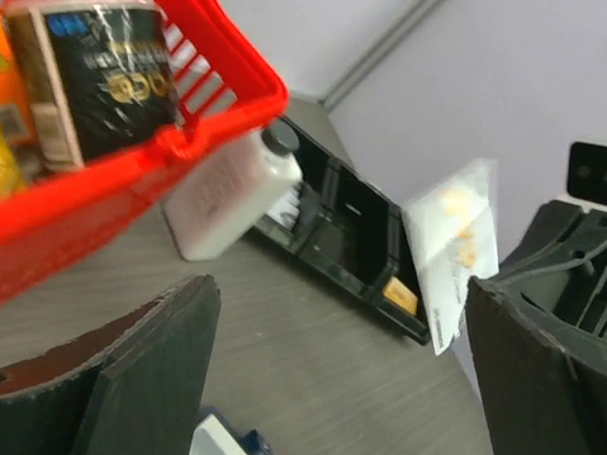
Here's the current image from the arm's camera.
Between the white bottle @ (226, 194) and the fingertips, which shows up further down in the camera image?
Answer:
The fingertips.
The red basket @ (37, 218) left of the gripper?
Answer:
Yep.
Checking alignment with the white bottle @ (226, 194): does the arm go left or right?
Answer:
Left.
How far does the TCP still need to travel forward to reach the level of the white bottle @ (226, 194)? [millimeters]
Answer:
Around 249 millimeters.
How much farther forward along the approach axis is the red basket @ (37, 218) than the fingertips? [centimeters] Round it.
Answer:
Around 5 centimeters.
